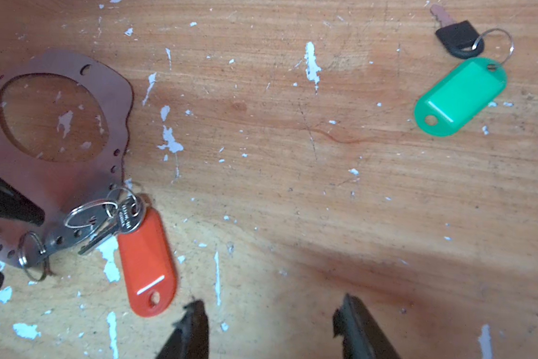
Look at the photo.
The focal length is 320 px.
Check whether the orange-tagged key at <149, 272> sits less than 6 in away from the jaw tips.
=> Yes.
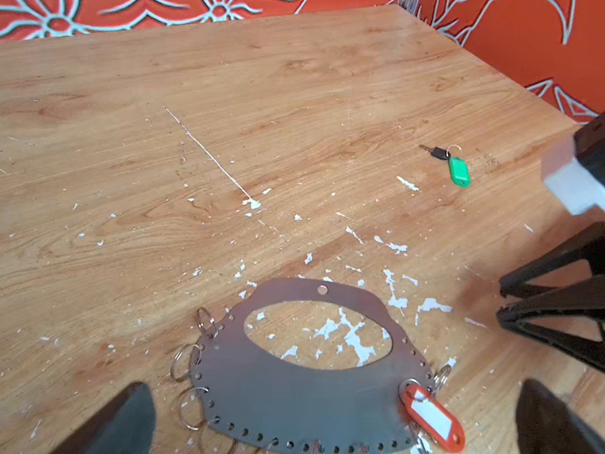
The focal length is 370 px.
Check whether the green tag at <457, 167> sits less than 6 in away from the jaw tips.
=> No.
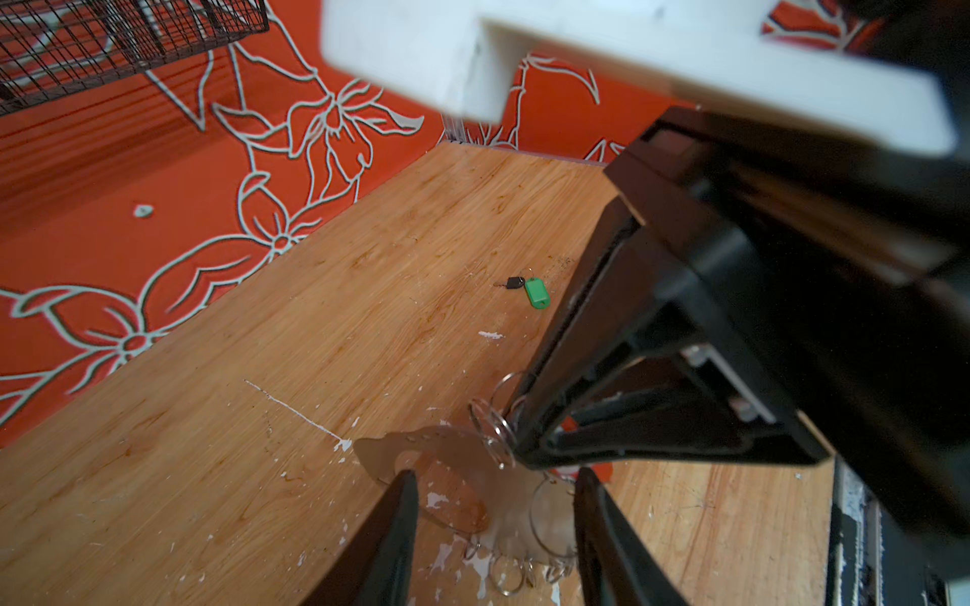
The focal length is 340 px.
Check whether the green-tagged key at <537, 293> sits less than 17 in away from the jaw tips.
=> Yes.
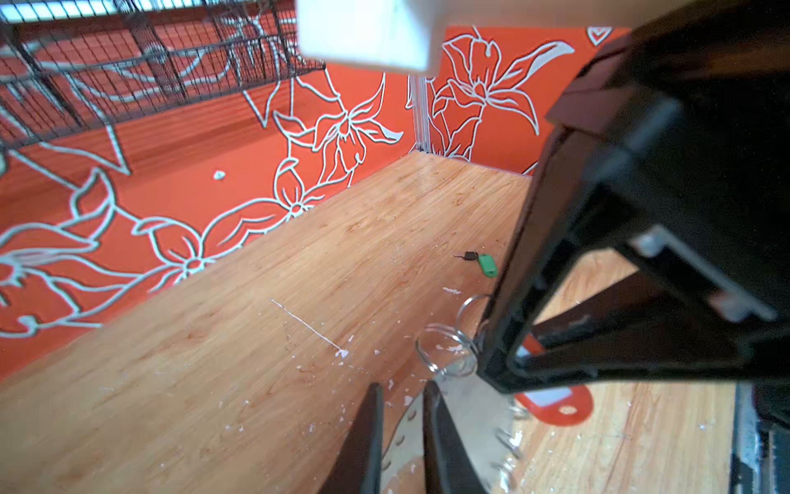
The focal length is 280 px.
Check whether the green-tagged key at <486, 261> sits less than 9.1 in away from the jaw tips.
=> No.
